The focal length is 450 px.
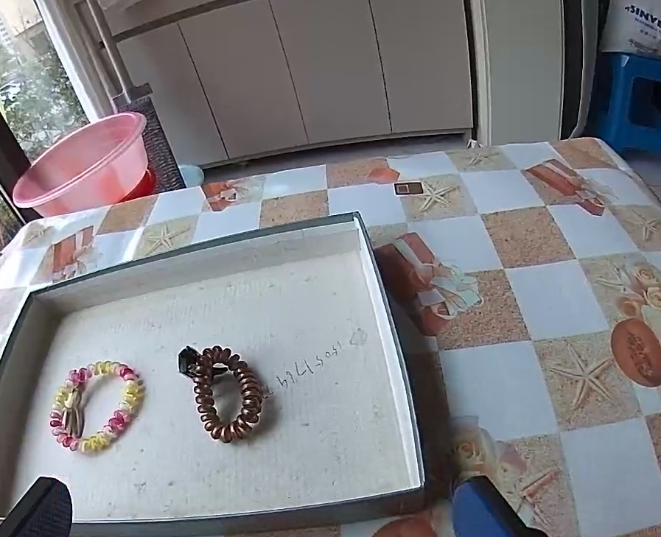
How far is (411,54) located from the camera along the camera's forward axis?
4.336 ft

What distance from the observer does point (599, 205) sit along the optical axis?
35.7 cm

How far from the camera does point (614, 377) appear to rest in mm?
240

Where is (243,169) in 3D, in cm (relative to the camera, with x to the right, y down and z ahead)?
(-30.6, -36.7, 161.4)

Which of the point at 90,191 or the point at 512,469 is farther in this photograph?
the point at 90,191

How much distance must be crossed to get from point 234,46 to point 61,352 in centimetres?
124.6

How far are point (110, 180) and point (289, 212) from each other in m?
0.70

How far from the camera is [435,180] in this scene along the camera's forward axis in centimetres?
41.4

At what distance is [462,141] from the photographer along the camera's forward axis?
60.78 inches

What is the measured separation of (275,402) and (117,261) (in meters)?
0.24

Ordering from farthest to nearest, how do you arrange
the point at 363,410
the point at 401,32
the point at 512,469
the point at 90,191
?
the point at 401,32, the point at 90,191, the point at 363,410, the point at 512,469

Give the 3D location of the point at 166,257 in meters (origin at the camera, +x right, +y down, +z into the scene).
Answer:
(-0.127, -0.011, 0.339)

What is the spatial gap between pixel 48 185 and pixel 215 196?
912 millimetres

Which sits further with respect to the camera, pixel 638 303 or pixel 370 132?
pixel 370 132

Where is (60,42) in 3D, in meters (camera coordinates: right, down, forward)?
(-0.820, -0.789, 1.155)

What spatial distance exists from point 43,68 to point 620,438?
1685mm

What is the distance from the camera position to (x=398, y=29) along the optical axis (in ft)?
4.14

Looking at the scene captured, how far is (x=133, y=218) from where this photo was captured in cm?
46.0

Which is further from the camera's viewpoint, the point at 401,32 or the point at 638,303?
the point at 401,32

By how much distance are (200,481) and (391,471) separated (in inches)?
4.25

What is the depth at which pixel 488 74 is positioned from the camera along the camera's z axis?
1232 millimetres

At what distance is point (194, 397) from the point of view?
0.27 m

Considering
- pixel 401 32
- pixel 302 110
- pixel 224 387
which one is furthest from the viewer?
pixel 302 110
